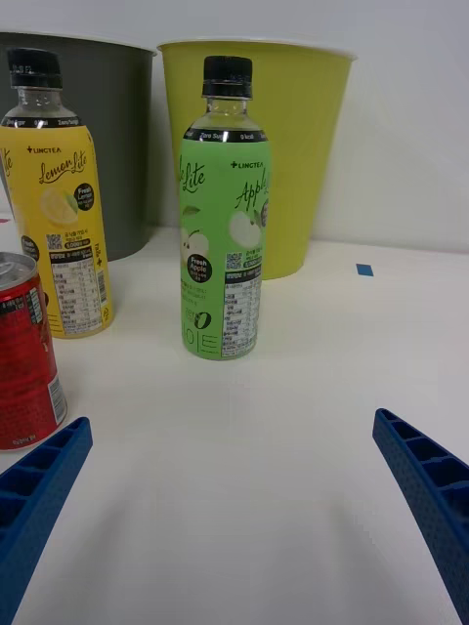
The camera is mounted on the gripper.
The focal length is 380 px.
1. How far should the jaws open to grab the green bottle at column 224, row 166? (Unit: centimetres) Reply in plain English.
The real width of the green bottle at column 224, row 166 is roughly 5.9 centimetres.
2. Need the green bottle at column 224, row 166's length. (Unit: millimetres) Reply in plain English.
Measured along its longest side, the green bottle at column 224, row 166 is about 204 millimetres.
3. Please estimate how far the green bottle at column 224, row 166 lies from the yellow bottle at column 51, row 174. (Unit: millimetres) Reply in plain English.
The green bottle at column 224, row 166 and the yellow bottle at column 51, row 174 are 121 millimetres apart.
